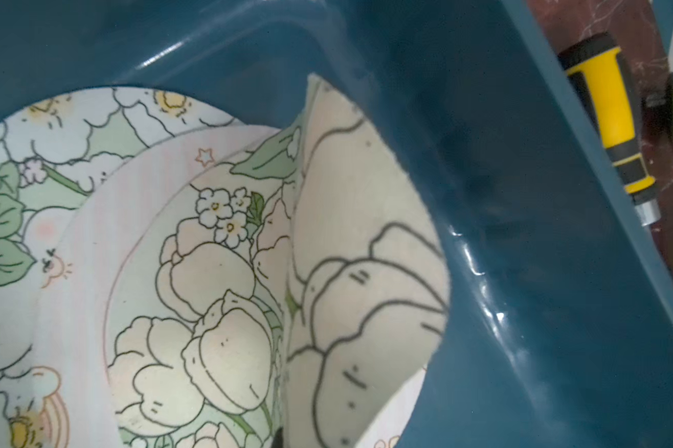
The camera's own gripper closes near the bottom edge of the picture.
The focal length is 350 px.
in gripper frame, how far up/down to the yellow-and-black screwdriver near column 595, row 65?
88 mm up
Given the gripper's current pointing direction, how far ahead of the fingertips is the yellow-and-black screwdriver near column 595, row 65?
123 mm
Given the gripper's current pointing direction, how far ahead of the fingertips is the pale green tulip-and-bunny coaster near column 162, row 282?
65 mm
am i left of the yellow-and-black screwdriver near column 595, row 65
yep
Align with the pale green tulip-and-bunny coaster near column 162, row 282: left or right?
left
